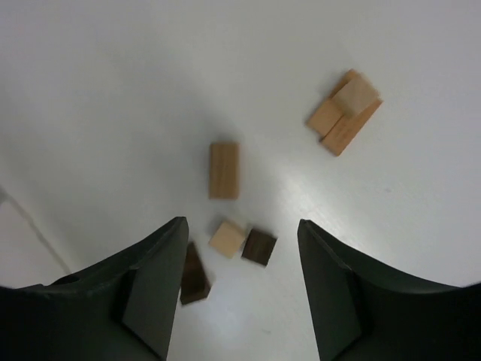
Give the 3D coordinates of the tan bar relative to the camera origin, in cm, with the axis convention x right, y down, z forward.

-2.2, -1.4, 30.7

In the camera's frame, with x right, y down, z forward, what is the (x, y, z) position of the wood block tower in cm?

10.5, -7.5, 31.1

